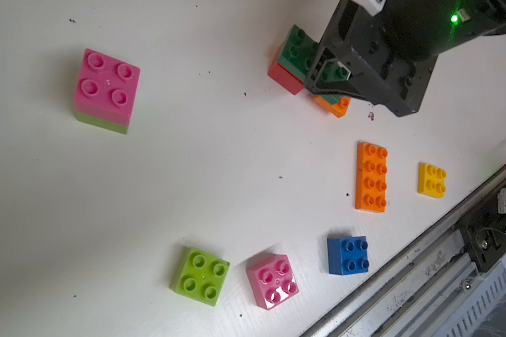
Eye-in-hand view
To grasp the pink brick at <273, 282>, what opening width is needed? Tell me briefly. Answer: Roughly 0.035 m.
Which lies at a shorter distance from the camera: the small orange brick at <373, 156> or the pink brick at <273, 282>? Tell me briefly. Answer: The pink brick is nearer.
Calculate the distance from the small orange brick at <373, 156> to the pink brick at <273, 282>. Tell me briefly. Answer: Best guess: 0.161 m.
